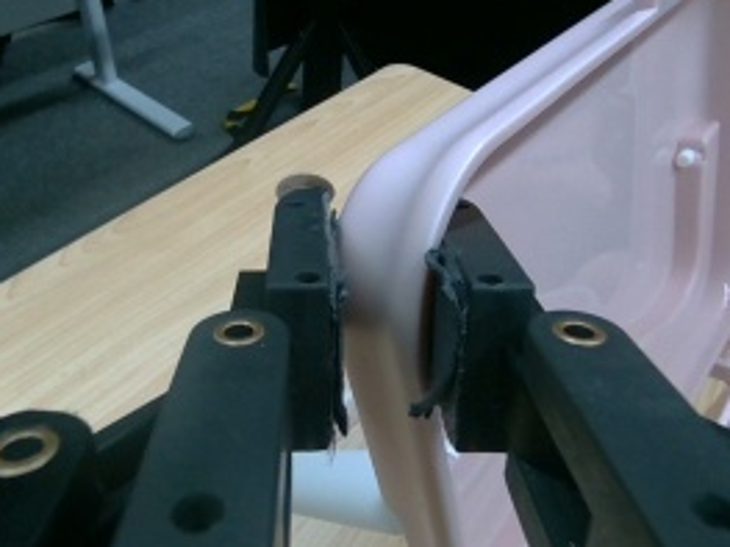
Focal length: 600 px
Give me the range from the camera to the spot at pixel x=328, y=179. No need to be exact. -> Roughly 52 cm from the viewpoint.
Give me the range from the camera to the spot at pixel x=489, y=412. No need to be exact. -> Roughly 9 cm from the viewpoint.
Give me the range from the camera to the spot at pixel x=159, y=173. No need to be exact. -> Roughly 158 cm from the viewpoint.
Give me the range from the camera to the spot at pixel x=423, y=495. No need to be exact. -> Roughly 11 cm from the viewpoint.
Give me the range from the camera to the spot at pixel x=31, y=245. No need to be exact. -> Roughly 137 cm from the viewpoint.
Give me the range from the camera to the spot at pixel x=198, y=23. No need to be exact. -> Roughly 216 cm from the viewpoint.
